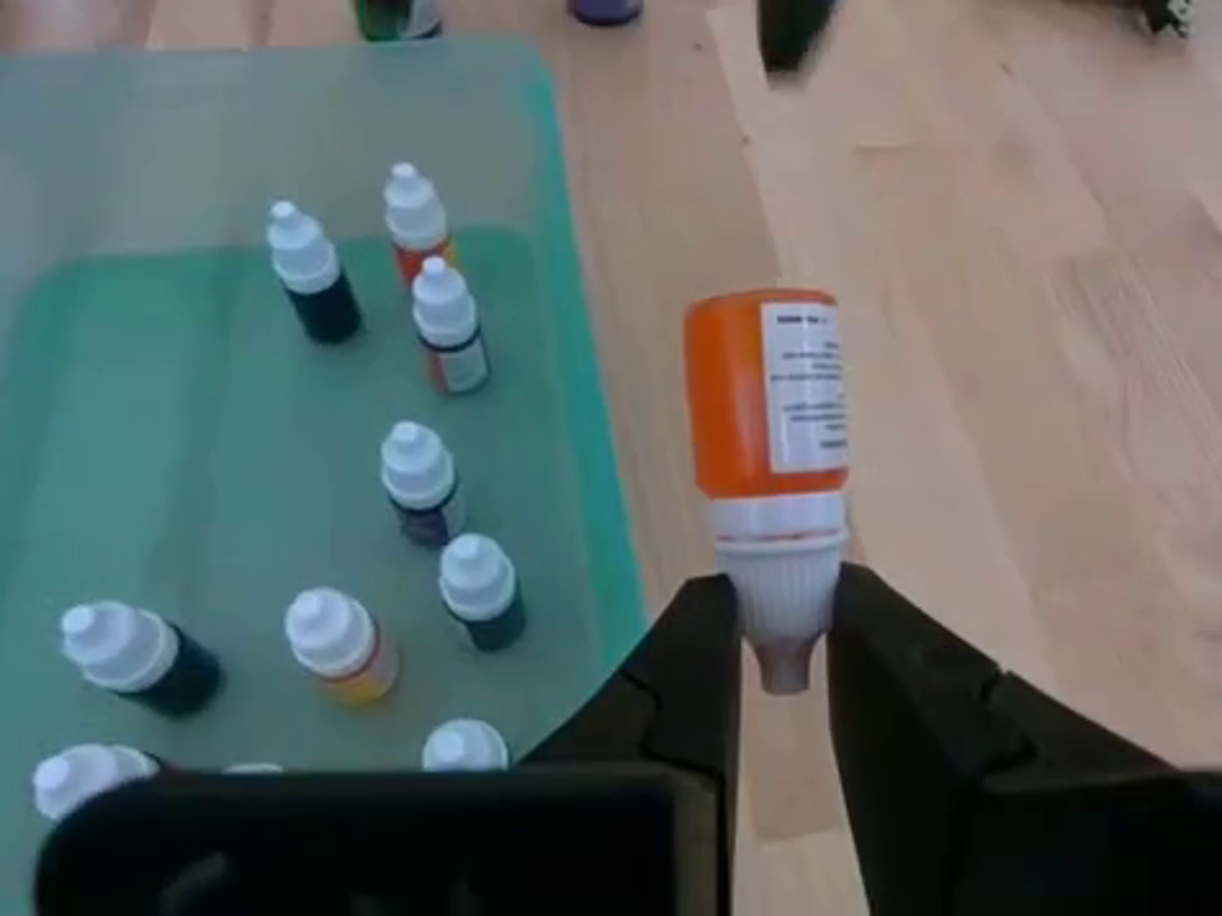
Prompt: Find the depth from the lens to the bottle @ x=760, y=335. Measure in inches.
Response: 4 in

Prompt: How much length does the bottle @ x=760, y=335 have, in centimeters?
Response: 5 cm

